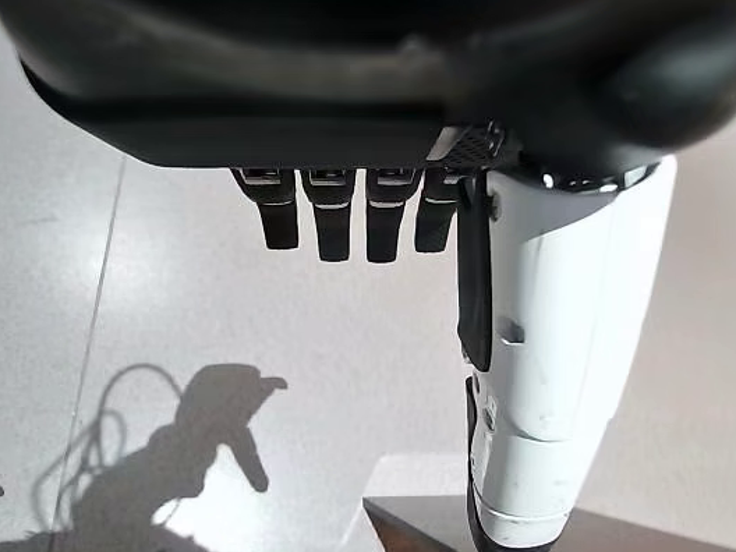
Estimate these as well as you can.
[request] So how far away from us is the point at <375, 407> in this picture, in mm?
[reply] 673mm.
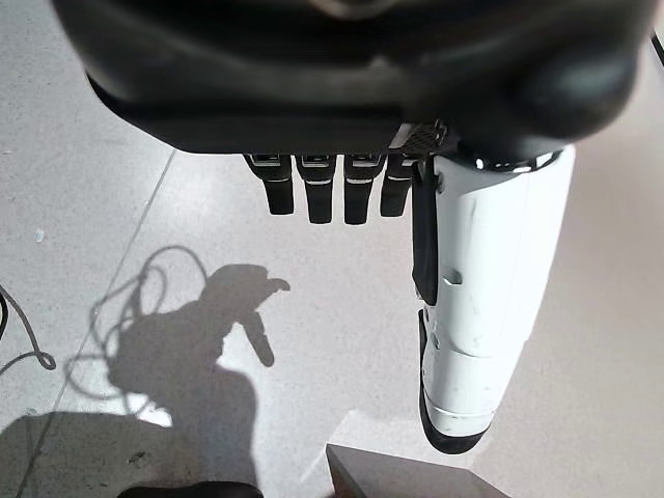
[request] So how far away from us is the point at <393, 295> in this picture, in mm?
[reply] 649mm.
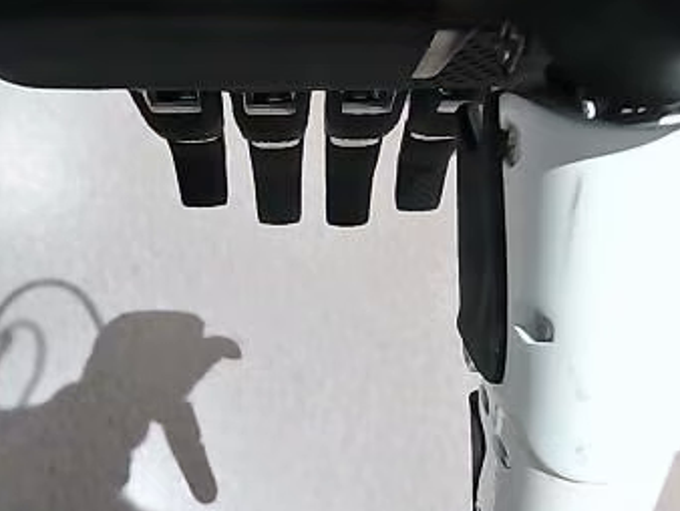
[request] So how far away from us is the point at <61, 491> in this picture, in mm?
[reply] 499mm.
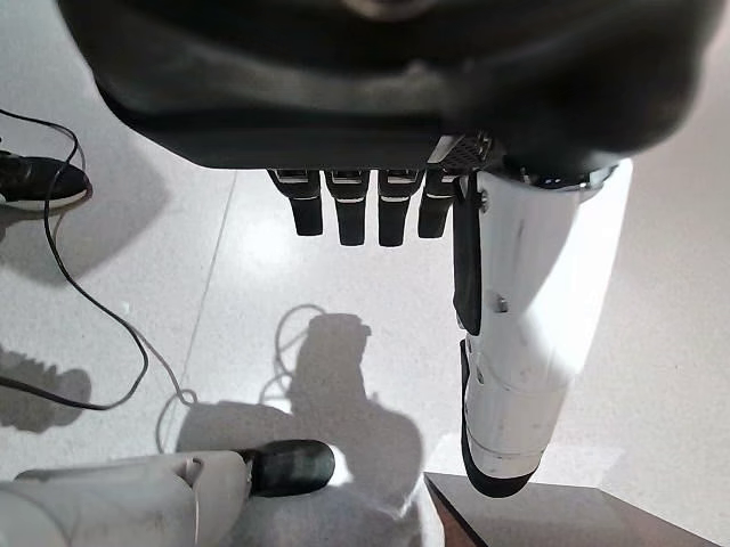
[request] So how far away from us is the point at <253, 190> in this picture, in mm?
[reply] 706mm.
